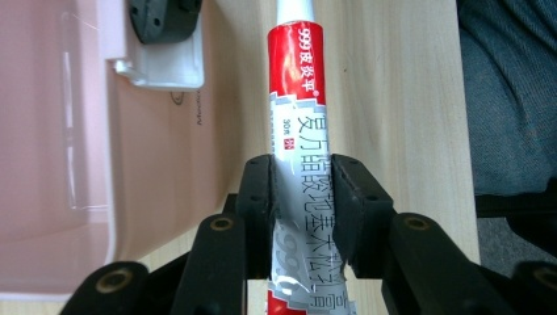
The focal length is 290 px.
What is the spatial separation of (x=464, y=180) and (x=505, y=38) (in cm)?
16.4

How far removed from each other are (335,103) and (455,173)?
10.1 cm

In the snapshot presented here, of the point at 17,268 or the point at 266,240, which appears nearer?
the point at 266,240

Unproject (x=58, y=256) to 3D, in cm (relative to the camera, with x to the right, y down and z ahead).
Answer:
(-12.6, 5.7, 16.2)

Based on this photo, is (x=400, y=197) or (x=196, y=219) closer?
(x=196, y=219)

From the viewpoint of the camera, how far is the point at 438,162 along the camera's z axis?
0.682 feet

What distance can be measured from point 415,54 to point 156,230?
21.2 cm

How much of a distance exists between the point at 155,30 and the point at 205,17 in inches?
5.55

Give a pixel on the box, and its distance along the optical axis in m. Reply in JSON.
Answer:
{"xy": [58, 131], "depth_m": 0.254}

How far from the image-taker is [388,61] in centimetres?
21.5

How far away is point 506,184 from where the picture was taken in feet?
0.88

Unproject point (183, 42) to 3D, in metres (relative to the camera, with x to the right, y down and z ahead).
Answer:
(-0.044, -0.053, 0.131)

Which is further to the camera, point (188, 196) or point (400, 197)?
point (400, 197)

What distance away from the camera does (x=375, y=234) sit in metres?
0.07

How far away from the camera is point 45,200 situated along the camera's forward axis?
0.24 m

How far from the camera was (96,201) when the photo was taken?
0.25 metres

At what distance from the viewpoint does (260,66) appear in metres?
0.23

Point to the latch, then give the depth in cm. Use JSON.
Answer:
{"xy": [163, 68], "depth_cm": 12.6}

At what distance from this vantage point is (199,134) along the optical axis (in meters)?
0.20
